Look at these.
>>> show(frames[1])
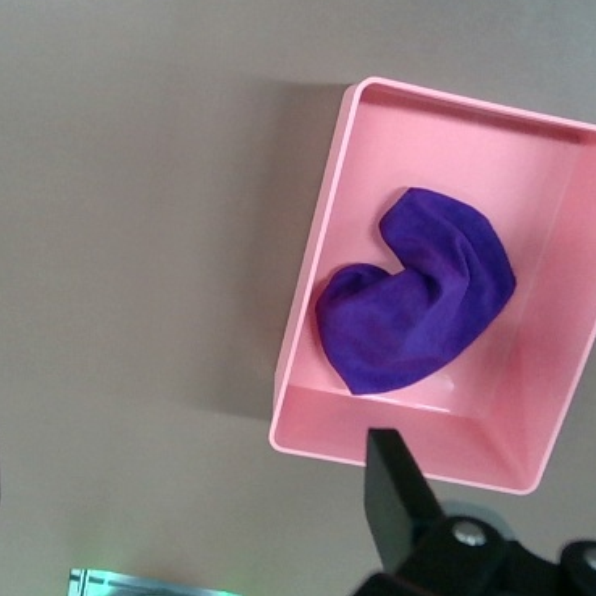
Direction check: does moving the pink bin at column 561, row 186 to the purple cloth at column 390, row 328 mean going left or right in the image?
left
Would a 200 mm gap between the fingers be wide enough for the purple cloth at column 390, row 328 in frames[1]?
yes
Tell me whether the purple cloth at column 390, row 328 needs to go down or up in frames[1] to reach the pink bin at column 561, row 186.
up
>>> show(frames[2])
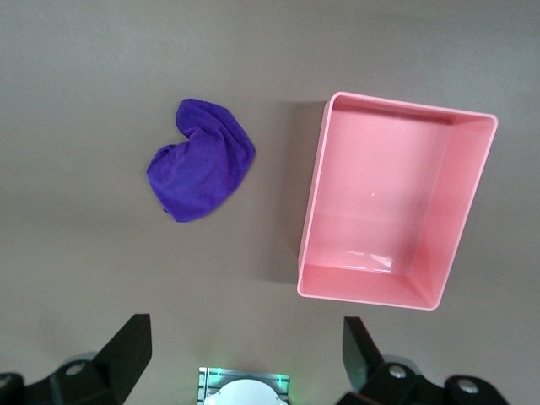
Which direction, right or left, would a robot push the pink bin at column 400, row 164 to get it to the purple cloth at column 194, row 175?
left
